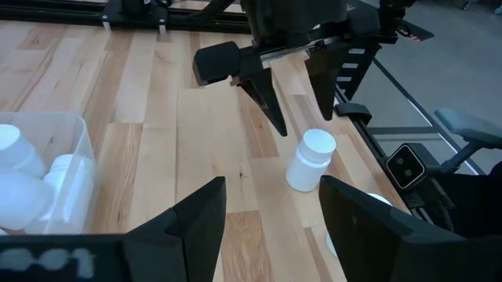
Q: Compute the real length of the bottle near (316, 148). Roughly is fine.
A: It measures roughly 3 inches.
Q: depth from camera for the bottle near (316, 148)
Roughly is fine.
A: 10 inches from the camera.
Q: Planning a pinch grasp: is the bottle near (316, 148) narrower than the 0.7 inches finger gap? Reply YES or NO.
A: NO.
